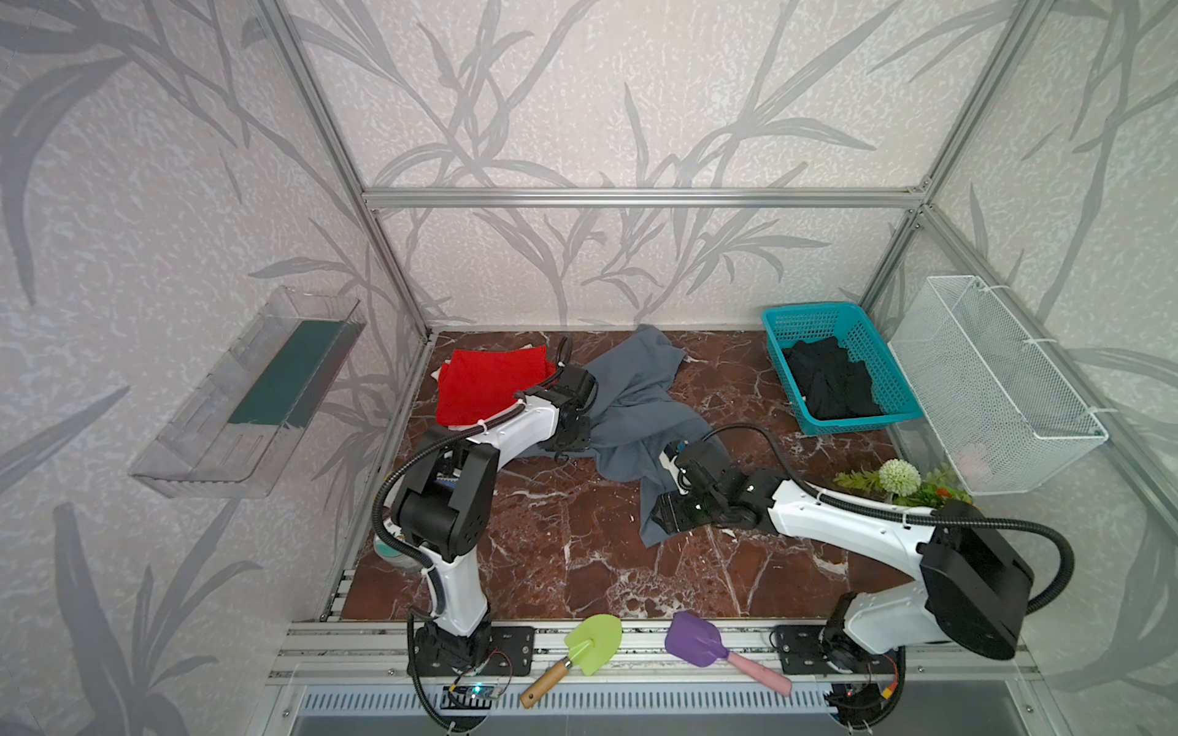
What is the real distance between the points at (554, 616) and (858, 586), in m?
0.548
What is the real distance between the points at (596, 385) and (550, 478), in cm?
25.8
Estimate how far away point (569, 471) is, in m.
0.971
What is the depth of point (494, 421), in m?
0.590
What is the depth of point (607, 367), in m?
1.147
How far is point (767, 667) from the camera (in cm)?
73.2
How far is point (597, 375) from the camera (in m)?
1.126
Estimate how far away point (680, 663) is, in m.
0.741
